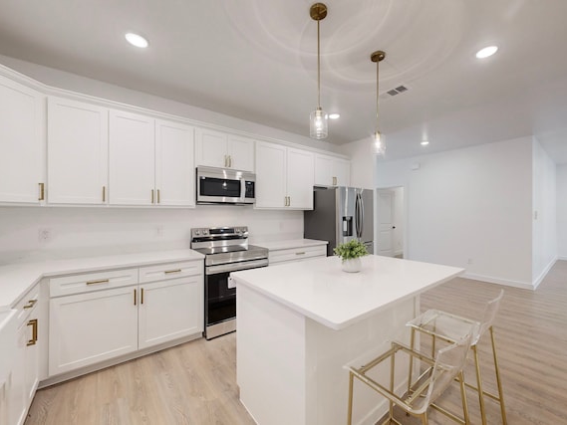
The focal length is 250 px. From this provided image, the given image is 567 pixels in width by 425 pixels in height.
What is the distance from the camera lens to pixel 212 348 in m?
2.56

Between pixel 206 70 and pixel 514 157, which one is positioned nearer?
pixel 206 70

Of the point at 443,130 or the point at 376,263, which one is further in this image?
the point at 443,130

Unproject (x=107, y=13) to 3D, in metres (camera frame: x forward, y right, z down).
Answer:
(1.74, -1.22, -1.38)

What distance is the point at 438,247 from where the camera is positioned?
570 cm

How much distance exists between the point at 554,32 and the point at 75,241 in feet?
14.5

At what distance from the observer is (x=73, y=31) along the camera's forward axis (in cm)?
192

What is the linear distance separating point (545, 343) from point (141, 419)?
3.82m

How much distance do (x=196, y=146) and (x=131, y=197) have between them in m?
0.90

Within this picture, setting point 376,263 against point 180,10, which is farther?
point 376,263

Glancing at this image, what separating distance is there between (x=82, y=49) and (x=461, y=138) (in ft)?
18.4

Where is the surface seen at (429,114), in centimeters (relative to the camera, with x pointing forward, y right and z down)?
(342, 200, -133)

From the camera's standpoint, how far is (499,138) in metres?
4.62

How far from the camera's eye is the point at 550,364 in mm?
2276

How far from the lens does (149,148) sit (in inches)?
104

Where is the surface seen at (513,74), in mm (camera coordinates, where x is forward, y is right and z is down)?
(2399, 2214, -1331)

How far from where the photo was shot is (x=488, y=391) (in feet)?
6.39

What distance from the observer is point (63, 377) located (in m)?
2.07

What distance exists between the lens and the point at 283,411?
4.62ft

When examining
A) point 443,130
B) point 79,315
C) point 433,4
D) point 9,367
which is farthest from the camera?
point 443,130

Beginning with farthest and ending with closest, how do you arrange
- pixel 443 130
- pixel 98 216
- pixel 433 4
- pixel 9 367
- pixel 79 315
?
1. pixel 443 130
2. pixel 98 216
3. pixel 79 315
4. pixel 433 4
5. pixel 9 367

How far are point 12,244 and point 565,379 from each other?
15.9 ft

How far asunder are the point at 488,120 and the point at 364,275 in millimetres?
3607
